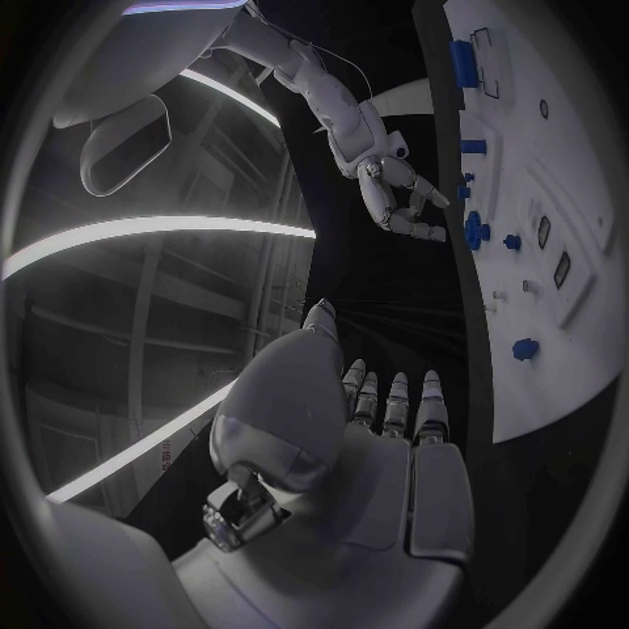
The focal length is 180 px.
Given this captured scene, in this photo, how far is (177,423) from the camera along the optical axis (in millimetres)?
1117
